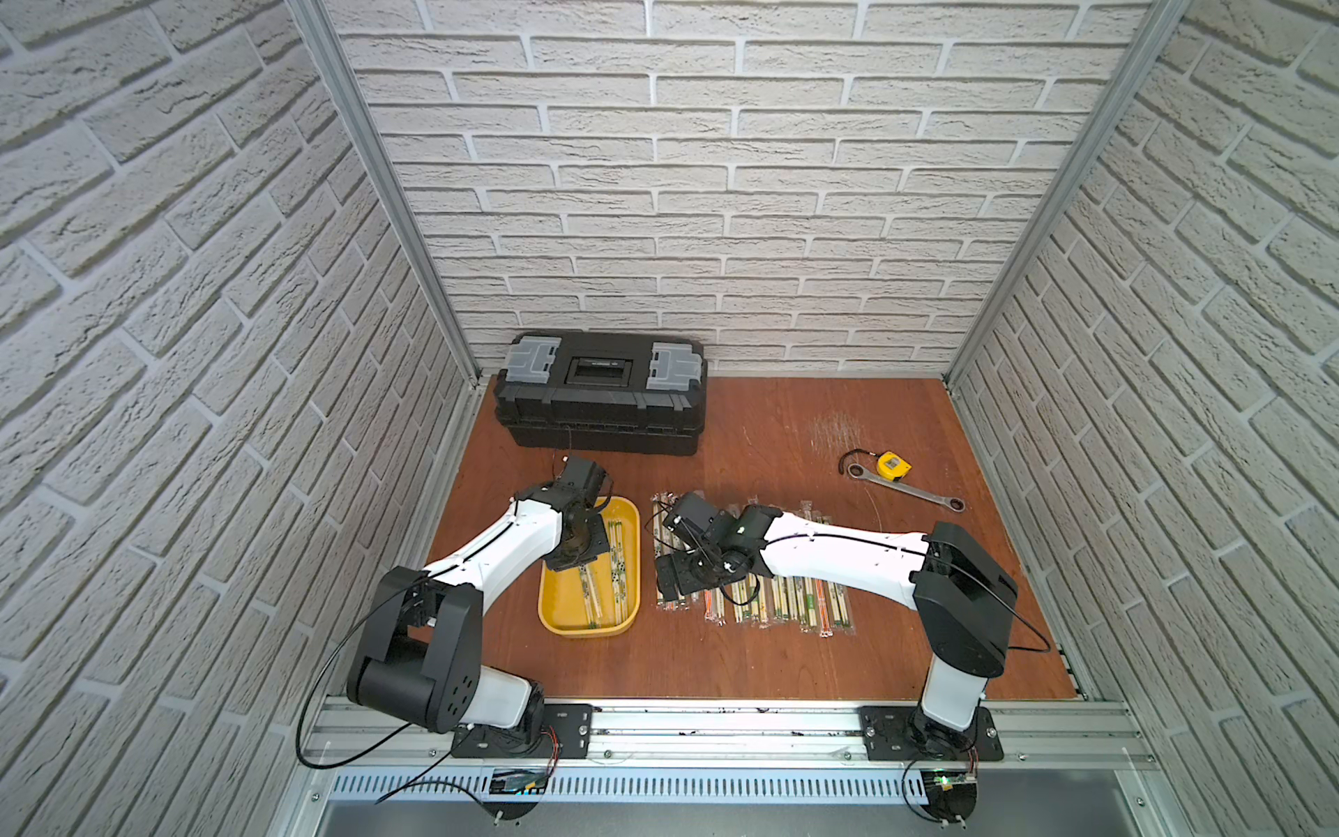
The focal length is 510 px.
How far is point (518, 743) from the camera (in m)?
0.68
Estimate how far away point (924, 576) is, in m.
0.47
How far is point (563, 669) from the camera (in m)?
0.82
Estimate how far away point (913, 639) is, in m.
0.85
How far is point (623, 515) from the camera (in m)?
0.96
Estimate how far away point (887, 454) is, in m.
1.07
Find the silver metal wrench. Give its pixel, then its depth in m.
(859, 472), 1.053 m
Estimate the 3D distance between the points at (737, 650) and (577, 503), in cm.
39.0
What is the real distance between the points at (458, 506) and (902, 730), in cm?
86.7
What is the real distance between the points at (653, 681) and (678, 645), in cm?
6.7
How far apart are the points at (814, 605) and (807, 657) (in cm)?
8.7
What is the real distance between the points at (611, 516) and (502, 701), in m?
0.40
